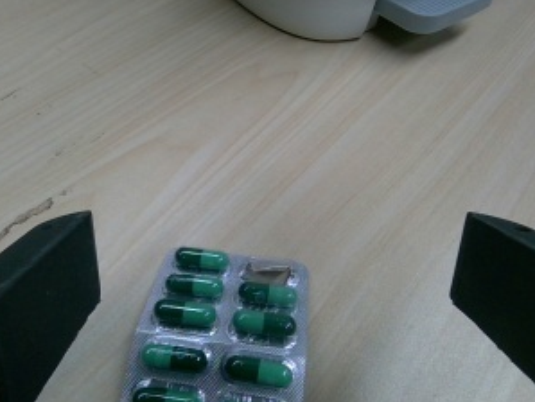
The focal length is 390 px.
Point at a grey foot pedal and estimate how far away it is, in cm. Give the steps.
Pixel: (424, 8)
Edge pixels: (376, 9), (480, 9)
Size in pixels = 480 − 376 = 104 px
Real size ≈ 6.2 cm
Depth = focal length × real size ÷ size in pixels = 390 × 6.2 ÷ 104 = 23.2 cm
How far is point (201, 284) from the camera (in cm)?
14.4
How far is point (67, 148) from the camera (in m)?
0.192
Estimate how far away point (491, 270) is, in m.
0.083
